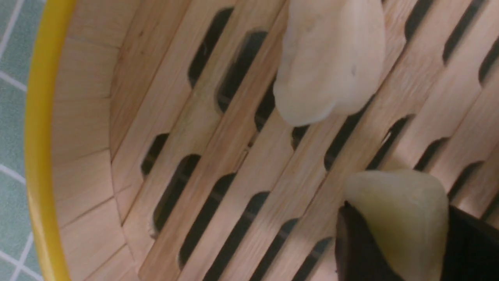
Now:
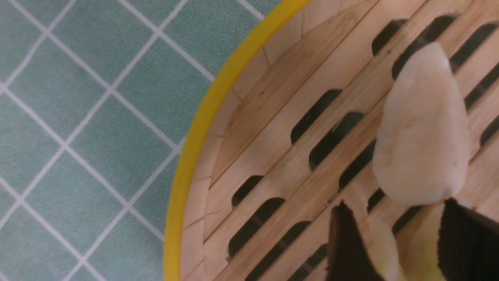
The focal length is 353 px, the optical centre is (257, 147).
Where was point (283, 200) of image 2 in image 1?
[198, 157]
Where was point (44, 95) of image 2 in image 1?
out of view
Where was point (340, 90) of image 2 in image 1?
[231, 8]
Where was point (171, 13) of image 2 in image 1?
out of view
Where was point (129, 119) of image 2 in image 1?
[20, 103]
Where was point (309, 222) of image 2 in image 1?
[233, 175]
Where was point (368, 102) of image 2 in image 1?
[266, 17]
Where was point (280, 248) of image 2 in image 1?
[208, 209]
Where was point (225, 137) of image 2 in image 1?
[112, 98]
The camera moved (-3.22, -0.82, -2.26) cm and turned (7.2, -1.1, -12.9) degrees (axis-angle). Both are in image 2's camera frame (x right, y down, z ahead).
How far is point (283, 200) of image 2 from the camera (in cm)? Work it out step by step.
Same point in image 1: (198, 157)
Lens distortion: small
Without the rotation = (198, 157) rotated by (-7.2, 1.1, 12.9) degrees = (199, 188)
Disparity in x = 199 - 283 = -84 px
Pixels from centre = 199 - 257 = -58 px
Depth = (focal length × move right - pixels from centre × move ahead) / disparity = (353 × (-3.22) - (-58) × (-2.26)) / (-84) = (-1136.66 - 131.08) / (-84) = -1267.74 / (-84) = 15.1 cm
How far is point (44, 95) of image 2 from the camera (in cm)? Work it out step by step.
Same point in image 1: out of view, so can't triangulate
Depth ≈ 19.6 cm
